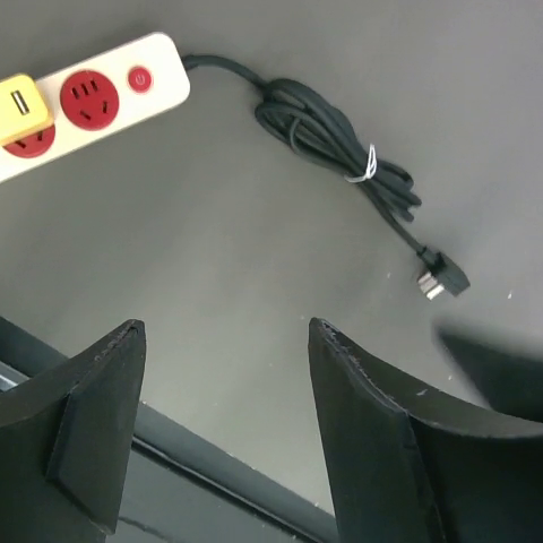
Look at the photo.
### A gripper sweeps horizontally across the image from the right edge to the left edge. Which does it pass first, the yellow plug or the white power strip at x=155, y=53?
The white power strip

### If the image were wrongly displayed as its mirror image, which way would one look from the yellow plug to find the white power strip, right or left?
Left

